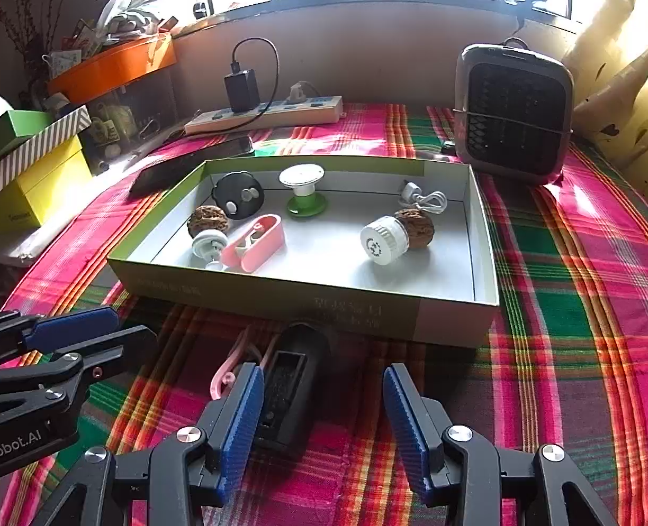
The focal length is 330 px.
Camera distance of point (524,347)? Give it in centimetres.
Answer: approx. 15.1 centimetres
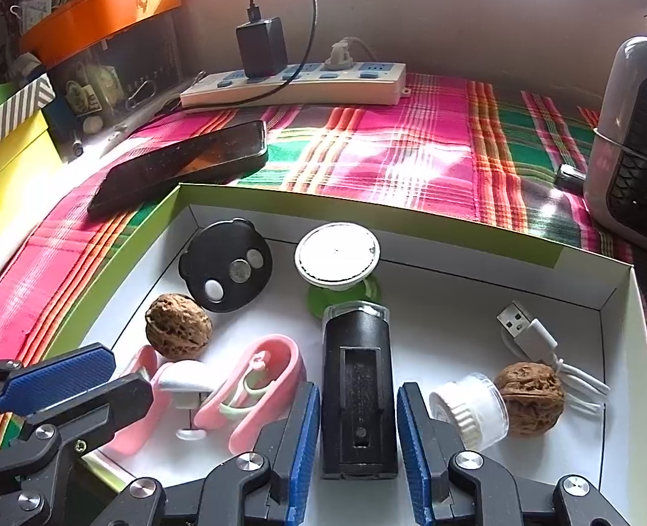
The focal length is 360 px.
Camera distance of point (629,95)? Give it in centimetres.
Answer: approx. 12.3 centimetres
